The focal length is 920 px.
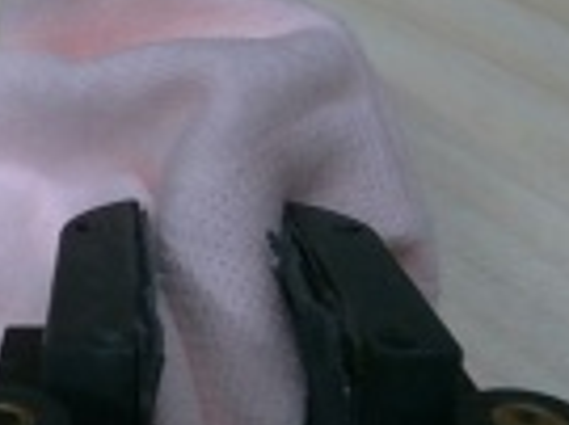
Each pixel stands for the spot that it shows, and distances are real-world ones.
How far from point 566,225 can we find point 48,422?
111 mm

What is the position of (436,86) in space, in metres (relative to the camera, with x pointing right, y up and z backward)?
(0.026, 0.022, -0.166)

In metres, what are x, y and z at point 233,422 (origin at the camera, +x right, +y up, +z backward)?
(-0.005, -0.020, -0.087)

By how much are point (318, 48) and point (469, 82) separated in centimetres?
6.7

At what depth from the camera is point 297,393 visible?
88 mm

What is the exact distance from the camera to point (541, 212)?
0.159 metres

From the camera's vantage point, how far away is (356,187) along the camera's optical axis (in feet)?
0.359

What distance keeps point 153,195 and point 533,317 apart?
0.076m

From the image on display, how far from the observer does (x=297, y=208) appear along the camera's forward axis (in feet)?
0.328

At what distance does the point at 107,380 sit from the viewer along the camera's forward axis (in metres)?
0.073

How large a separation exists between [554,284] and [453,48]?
1.76 inches

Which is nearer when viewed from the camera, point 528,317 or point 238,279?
point 238,279

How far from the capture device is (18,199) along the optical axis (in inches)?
4.13

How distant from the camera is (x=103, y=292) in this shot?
0.080m

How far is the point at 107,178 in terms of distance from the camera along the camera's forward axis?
0.346ft

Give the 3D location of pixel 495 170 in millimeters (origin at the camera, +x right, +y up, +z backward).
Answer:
(34, 7, -161)

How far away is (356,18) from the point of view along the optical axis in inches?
6.72

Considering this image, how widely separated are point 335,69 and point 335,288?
0.105ft
